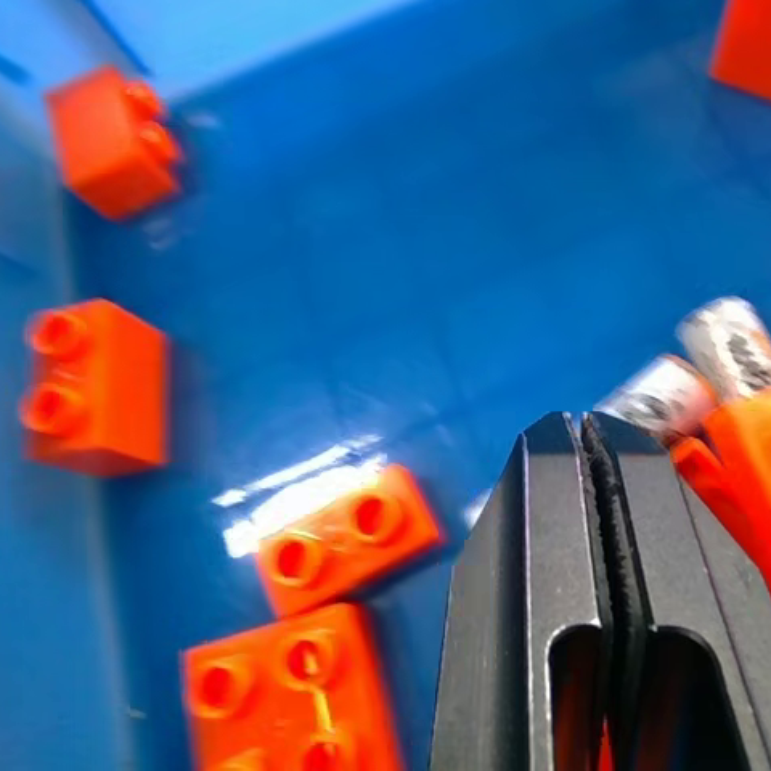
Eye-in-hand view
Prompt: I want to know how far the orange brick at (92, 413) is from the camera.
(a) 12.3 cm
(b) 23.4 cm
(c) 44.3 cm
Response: (a) 12.3 cm

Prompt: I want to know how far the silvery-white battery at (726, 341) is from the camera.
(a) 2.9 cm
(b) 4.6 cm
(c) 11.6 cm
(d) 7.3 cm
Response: (c) 11.6 cm

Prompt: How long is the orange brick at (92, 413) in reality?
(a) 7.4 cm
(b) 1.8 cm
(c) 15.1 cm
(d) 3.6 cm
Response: (d) 3.6 cm

